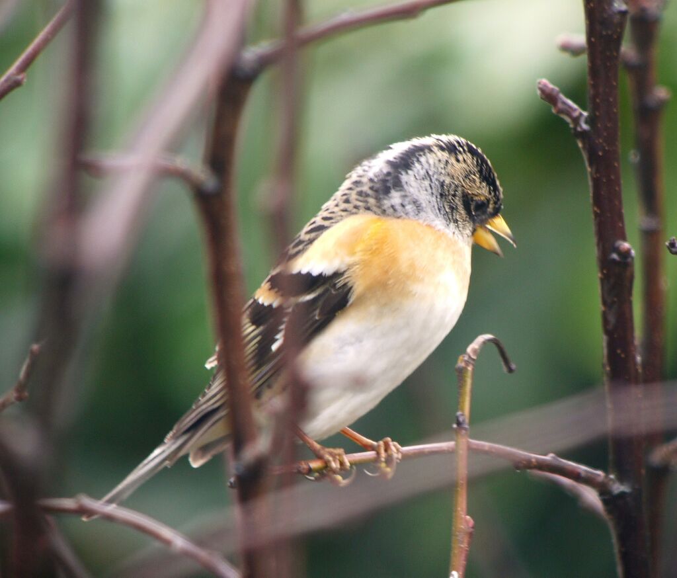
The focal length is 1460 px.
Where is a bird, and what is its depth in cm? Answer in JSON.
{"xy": [356, 297], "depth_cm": 43.5}
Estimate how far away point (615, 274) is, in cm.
32.9
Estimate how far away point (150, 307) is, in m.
0.536
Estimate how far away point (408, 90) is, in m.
0.519
